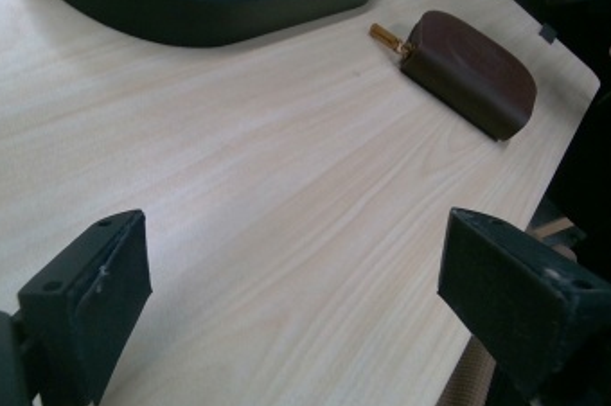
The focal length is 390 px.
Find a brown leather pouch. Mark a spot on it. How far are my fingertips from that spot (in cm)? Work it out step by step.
Where the fingertips would meet: at (290, 232), depth: about 11.4 cm
Brown leather pouch: at (462, 67), depth: about 27.6 cm
Ahead = object depth - fingertip depth = 27.6 - 11.4 = 16.2 cm
Right of the fingertips: about 13.7 cm
Down from the fingertips: about -10.7 cm
Total distance = sqrt(ahead^2 + right^2 + down^2) = sqrt(16.2^2 + 13.7^2 + (-10.7)^2) = 23.8 cm
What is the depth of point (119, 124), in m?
0.172
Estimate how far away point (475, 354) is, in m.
0.250
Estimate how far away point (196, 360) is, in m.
0.137
